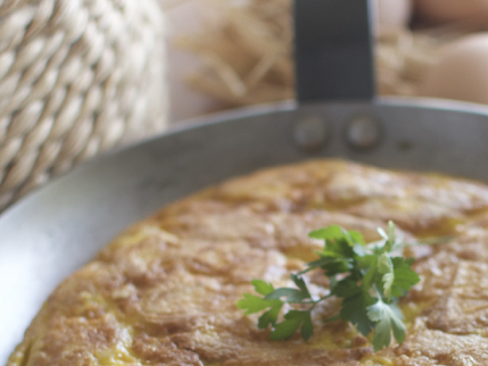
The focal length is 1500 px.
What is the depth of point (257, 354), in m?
0.508
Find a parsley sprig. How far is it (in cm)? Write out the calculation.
Position in the image: (348, 284)
Edges: (242, 310), (415, 272)
Size in pixels = sqrt((415 - 242)**2 + (310 - 272)**2) = 177 px
Real size ~ 6.0 cm
Depth = focal length * real size / size in pixels = 1500 * 6.0 / 177 = 50.8 cm
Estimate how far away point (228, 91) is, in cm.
74.9
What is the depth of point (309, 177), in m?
0.603
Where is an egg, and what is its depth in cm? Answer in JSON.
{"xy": [487, 73], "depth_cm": 68.7}
